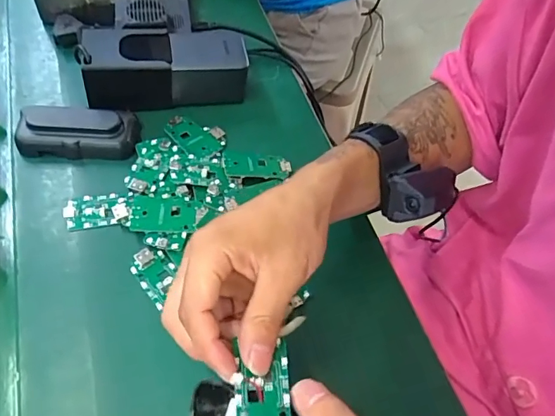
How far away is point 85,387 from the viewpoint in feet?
1.02

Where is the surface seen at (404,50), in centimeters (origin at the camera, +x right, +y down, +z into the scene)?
(47.3, -59.1, 175.4)

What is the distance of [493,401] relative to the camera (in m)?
0.39

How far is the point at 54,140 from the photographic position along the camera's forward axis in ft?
1.32

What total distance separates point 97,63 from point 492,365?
431 mm

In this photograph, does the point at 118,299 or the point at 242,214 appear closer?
the point at 242,214

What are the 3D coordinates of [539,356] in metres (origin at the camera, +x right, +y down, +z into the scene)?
(0.195, 0.111, 0.356)

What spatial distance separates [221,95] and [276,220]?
0.780ft

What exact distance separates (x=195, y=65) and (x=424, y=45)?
5.182 feet

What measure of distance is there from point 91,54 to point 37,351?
0.851 feet

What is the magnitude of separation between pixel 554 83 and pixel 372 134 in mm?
118

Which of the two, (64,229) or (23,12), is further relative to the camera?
(23,12)

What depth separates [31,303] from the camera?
0.34 m

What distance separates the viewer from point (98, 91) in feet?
1.40

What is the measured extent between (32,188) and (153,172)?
0.11m

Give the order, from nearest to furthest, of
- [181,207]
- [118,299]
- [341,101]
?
[118,299]
[181,207]
[341,101]

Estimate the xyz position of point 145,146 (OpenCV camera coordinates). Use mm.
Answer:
(-124, -58, 422)

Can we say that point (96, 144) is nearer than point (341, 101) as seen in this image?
Yes

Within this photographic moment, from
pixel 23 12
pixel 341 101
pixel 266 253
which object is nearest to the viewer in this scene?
pixel 266 253

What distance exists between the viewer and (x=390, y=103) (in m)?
1.77

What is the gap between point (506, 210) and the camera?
401 mm

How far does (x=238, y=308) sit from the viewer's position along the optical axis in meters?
0.30

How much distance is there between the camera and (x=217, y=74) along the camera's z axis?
44.4cm
